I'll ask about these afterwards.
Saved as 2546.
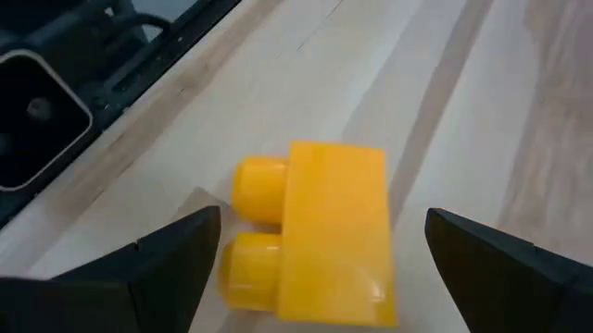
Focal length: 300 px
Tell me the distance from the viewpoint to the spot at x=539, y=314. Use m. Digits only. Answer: 0.063
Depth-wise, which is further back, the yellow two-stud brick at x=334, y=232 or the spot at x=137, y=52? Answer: spot at x=137, y=52
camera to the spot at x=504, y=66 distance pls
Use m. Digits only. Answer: 0.191
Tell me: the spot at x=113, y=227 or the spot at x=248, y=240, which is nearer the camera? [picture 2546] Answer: spot at x=248, y=240
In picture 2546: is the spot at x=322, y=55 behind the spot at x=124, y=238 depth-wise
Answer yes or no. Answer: Yes
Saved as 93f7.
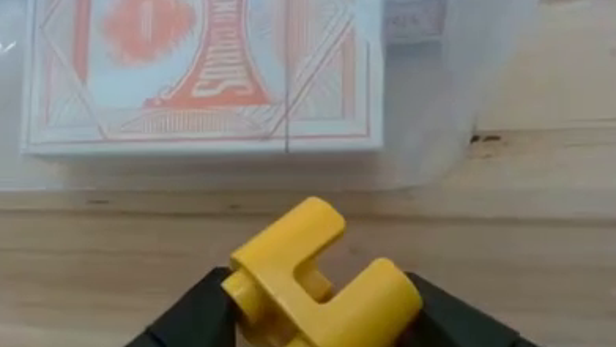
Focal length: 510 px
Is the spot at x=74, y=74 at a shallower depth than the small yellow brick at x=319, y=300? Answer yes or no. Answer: No
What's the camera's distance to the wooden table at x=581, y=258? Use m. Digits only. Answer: 0.118
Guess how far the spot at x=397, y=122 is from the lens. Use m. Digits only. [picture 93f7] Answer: 0.145
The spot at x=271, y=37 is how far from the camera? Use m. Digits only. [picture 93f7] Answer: 0.119
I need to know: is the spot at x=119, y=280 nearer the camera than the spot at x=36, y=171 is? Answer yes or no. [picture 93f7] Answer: Yes
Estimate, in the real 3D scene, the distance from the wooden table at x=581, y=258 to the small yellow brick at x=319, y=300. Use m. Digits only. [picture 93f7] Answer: 0.066
